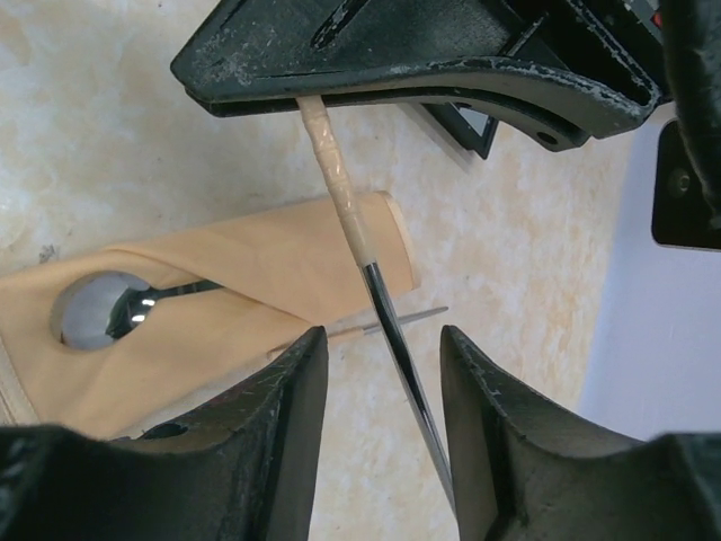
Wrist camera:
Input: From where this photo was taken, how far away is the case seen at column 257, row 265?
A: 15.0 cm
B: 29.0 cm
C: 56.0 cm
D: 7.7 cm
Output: B
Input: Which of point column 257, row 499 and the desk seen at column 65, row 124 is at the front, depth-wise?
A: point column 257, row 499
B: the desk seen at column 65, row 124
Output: A
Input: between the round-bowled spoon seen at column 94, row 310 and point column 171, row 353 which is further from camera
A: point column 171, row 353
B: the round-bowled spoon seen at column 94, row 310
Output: A
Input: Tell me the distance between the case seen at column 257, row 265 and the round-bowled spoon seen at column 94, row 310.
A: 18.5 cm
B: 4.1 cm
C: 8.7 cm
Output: C
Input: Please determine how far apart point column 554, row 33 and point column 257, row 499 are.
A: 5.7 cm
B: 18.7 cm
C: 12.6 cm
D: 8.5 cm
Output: C
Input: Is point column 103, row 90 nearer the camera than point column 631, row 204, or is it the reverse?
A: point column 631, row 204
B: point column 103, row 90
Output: B
